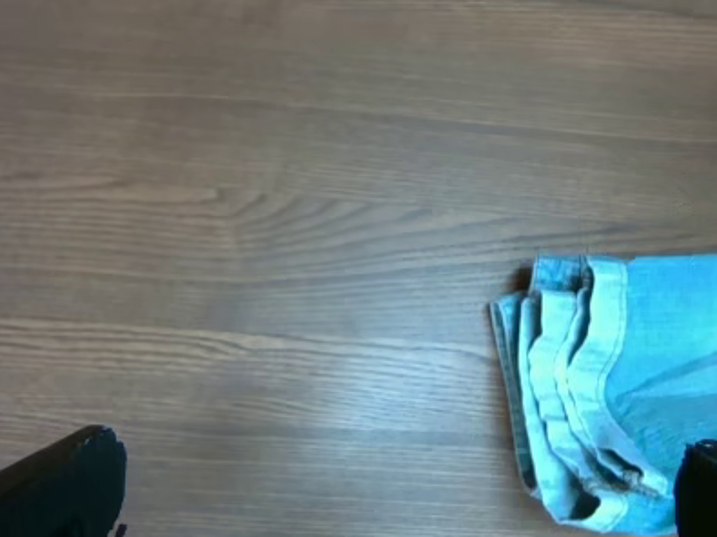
### Is it pixel (x=0, y=352) or pixel (x=569, y=69) that's closer to the camera? Format: JSON
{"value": "pixel (x=0, y=352)"}

### Is it pixel (x=509, y=528) or pixel (x=481, y=60) that's closer to the camera? Format: JSON
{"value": "pixel (x=509, y=528)"}

### More than 90 centimetres between the camera and pixel (x=581, y=214)? Format: JSON
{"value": false}

